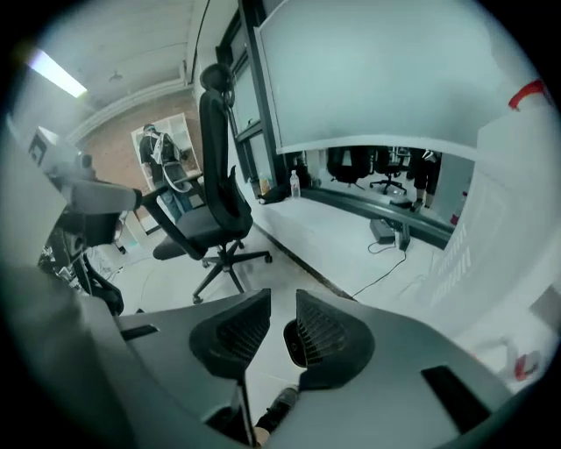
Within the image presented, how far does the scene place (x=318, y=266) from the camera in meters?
0.766

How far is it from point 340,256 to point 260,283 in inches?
23.72

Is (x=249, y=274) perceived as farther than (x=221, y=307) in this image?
Yes

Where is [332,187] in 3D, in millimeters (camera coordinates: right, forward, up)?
(421, 1057, 319)

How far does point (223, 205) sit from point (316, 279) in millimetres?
737

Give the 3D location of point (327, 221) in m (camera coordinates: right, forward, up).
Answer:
(0.253, 0.730, 0.020)

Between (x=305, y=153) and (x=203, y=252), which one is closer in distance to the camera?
(x=203, y=252)

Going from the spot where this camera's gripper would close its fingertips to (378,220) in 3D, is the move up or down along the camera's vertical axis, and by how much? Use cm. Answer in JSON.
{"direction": "up", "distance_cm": 7.5}

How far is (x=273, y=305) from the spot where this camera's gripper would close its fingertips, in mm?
778

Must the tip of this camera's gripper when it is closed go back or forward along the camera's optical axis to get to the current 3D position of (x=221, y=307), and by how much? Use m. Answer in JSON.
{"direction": "back", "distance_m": 0.043}

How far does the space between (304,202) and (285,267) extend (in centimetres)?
52.6

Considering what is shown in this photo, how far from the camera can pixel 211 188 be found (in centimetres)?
51.3

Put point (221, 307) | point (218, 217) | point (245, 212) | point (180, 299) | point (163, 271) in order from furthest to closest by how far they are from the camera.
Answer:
point (163, 271) > point (180, 299) > point (245, 212) > point (218, 217) > point (221, 307)

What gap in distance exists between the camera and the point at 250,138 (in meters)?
1.648

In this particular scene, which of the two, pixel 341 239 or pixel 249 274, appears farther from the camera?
pixel 249 274

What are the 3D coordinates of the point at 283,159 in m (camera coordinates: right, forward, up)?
(0.008, 1.184, 0.627)

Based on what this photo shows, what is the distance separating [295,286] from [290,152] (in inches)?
44.37

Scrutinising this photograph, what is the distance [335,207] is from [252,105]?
138.3cm

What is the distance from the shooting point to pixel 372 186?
210.5cm

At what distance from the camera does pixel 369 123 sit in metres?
0.491

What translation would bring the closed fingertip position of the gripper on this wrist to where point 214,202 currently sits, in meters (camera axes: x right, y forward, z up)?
(-0.293, 0.433, 0.153)

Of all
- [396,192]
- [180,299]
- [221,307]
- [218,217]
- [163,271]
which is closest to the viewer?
[221,307]

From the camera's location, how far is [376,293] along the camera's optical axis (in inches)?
18.16

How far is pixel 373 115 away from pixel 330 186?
0.662 metres

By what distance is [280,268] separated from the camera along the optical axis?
0.993 meters

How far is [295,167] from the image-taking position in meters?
1.158

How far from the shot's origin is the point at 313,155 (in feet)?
3.379
